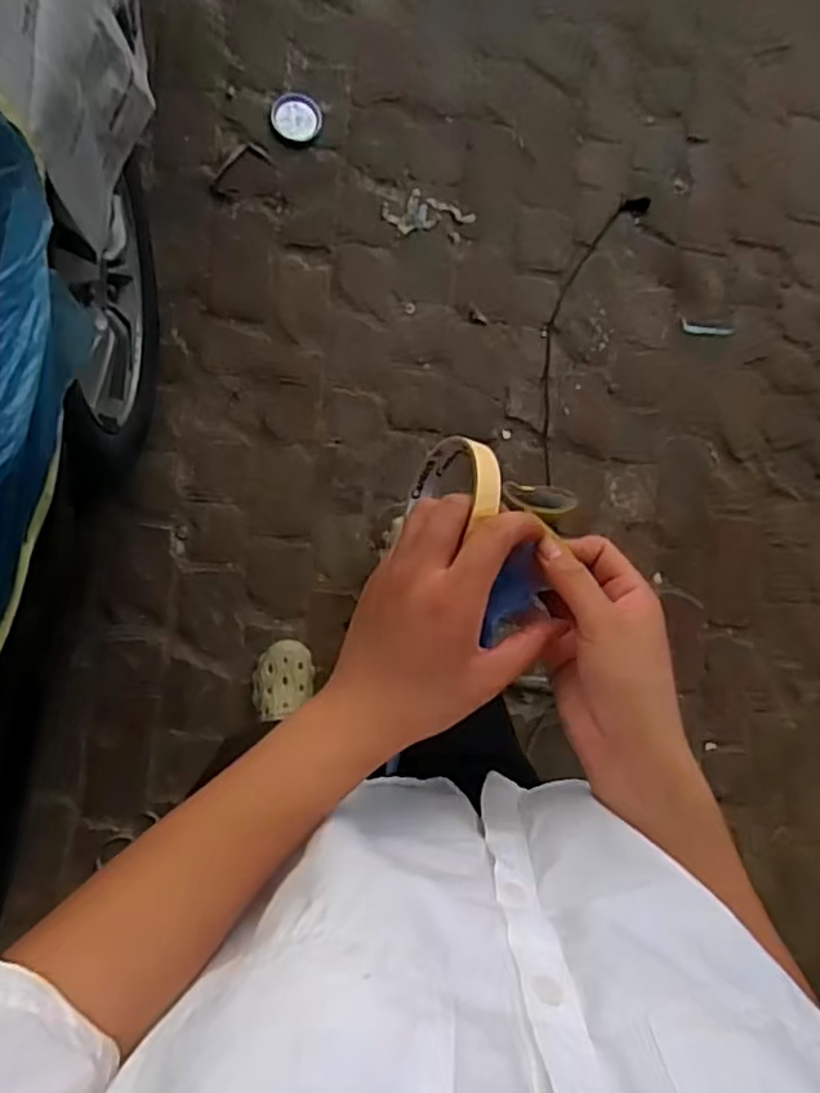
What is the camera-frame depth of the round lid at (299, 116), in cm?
140.8
